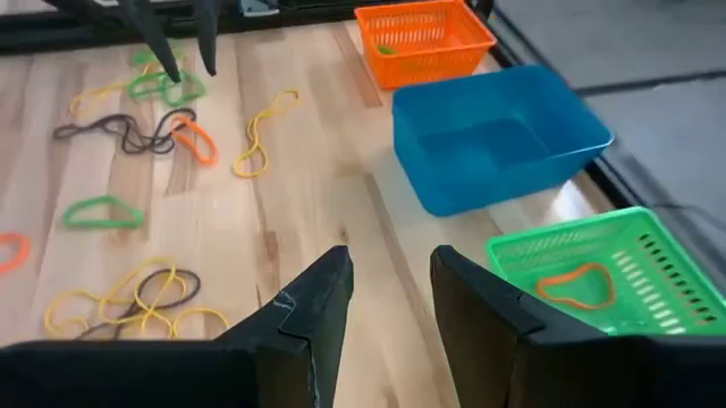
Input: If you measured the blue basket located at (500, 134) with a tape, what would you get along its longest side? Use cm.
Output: Around 19.3 centimeters.
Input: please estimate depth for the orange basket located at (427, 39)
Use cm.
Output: Around 52.7 centimeters.
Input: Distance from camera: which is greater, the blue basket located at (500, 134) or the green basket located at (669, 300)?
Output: The blue basket.
